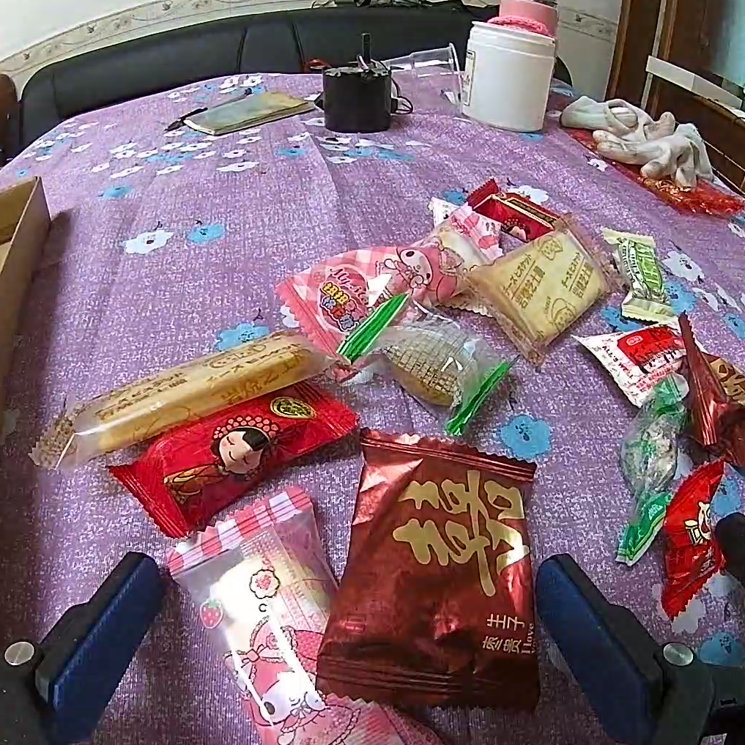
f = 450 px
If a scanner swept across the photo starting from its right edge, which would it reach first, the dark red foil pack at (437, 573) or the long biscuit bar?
the dark red foil pack
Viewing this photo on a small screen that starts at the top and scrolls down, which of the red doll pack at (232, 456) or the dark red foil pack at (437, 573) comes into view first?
the red doll pack
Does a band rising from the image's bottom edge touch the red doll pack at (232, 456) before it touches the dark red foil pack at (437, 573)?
no
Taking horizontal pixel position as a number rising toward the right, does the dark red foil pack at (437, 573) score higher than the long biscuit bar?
yes
